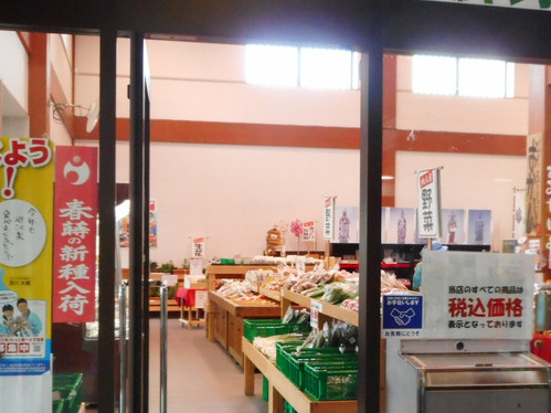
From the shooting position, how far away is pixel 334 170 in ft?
53.9

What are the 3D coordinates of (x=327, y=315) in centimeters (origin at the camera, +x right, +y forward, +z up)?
(36, 564, -75)

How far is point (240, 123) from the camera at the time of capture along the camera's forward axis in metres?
16.2

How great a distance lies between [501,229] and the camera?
11.6ft

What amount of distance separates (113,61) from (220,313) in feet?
29.5

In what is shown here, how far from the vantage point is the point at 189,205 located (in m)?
16.1

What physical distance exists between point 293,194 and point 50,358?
1366cm

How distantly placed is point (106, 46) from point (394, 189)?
113cm

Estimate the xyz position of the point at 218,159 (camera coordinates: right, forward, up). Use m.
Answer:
(-1.08, 16.18, 0.89)

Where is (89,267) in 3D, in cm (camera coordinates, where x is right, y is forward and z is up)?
(-60, 274, -20)

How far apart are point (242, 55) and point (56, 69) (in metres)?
12.3

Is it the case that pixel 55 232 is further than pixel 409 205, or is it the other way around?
pixel 409 205

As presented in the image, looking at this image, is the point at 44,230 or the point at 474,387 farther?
the point at 474,387

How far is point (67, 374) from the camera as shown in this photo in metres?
2.83

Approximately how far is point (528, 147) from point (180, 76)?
42.7 ft

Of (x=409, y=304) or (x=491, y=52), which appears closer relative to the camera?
(x=491, y=52)

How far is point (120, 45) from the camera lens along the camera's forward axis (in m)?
2.89

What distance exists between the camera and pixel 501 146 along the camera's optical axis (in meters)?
3.17

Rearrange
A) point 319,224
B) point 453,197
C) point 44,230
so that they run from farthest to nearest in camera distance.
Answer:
point 319,224 > point 453,197 > point 44,230

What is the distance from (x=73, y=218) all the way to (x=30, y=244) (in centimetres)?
16

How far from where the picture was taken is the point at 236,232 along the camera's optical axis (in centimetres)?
1618

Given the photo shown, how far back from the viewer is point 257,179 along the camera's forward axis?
641 inches

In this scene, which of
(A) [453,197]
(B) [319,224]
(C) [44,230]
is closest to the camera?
(C) [44,230]
